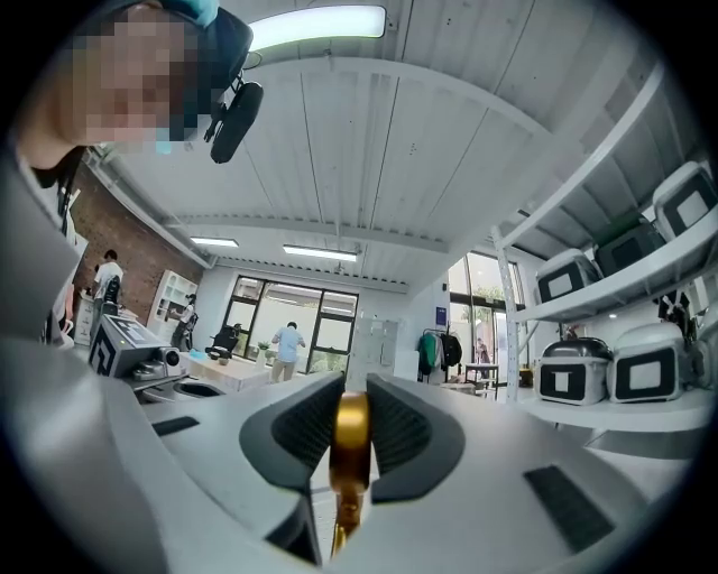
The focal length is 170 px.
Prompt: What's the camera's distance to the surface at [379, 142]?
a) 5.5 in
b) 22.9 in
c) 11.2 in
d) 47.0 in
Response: d

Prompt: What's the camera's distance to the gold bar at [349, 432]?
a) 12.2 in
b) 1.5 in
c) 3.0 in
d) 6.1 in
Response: c

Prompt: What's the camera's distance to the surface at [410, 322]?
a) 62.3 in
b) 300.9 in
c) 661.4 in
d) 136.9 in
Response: d

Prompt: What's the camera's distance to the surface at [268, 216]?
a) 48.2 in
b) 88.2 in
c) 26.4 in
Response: b

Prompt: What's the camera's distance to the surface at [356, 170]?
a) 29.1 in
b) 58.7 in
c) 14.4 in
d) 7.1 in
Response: b

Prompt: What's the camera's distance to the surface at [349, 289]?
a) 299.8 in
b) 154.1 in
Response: b

